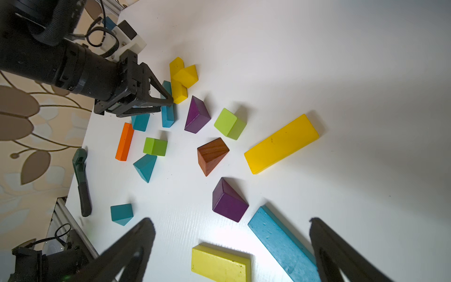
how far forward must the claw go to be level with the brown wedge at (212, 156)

13.5 cm

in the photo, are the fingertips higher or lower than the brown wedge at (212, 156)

Lower

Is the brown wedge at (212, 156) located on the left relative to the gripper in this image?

Yes

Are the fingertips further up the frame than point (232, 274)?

Yes

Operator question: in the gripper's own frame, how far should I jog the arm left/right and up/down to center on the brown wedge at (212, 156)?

2.6 cm left; 3.9 cm down

